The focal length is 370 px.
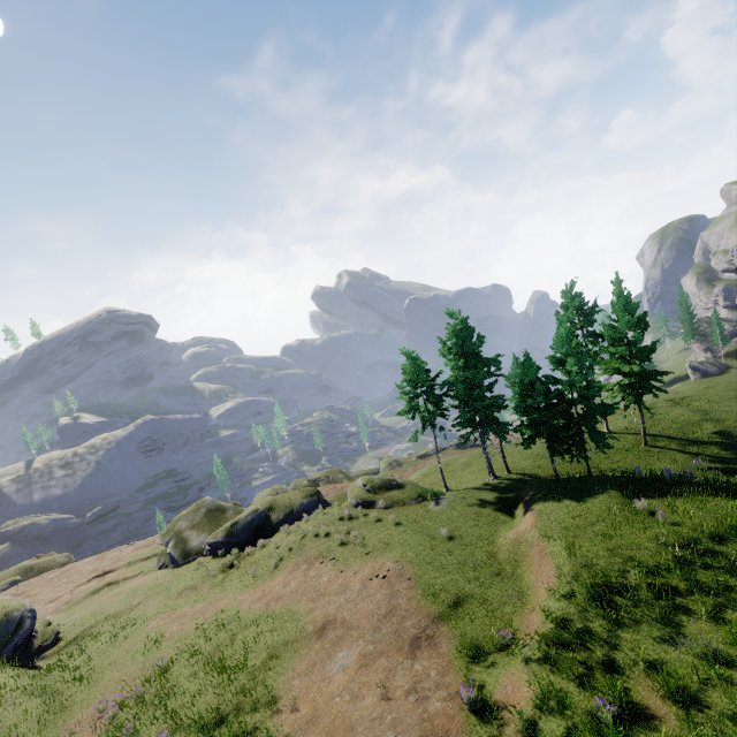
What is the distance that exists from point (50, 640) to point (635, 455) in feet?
161

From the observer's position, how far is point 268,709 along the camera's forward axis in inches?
591

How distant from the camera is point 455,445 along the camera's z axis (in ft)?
225

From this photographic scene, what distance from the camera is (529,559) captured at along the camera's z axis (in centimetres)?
1856

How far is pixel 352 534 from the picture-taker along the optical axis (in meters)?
26.2

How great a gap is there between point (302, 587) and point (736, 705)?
20.3 meters

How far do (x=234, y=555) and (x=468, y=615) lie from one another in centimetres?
2405

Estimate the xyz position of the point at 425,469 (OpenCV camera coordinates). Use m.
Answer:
(6.08, 10.74, 39.28)

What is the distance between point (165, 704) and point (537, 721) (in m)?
16.3

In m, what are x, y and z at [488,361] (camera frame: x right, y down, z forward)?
(8.82, -0.55, 27.02)

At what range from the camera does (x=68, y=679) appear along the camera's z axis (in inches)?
846

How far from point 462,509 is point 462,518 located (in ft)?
3.76

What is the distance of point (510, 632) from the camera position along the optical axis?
51.0ft

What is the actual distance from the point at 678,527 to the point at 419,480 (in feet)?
75.6

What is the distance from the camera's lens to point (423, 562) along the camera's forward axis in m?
21.2

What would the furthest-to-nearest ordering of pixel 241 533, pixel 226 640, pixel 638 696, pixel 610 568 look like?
1. pixel 241 533
2. pixel 226 640
3. pixel 610 568
4. pixel 638 696

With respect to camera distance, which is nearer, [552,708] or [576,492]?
[552,708]

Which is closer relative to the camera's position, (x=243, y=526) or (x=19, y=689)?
(x=19, y=689)

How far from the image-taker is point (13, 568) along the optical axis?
54812 mm

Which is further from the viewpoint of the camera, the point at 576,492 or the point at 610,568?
the point at 576,492

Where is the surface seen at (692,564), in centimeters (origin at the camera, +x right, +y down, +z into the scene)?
(1234, 748, 1403)

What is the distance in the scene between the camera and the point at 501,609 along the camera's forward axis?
55.2 feet

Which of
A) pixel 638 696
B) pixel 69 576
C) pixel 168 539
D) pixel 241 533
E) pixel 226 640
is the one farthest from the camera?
pixel 69 576
